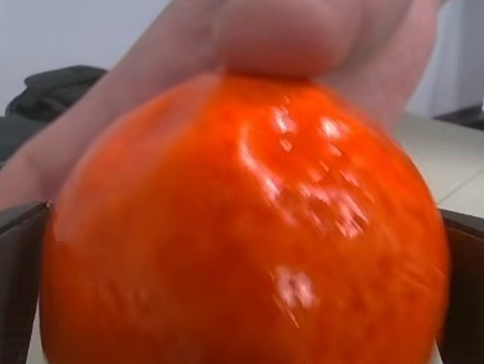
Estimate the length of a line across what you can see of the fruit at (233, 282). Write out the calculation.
True size ≈ 6.4 cm
Edge pixels: (42, 282), (448, 282)
Apparent size = 448 − 42 = 406 px
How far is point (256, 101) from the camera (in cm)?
8.1
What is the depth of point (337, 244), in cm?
6.9
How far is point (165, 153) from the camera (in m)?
0.07
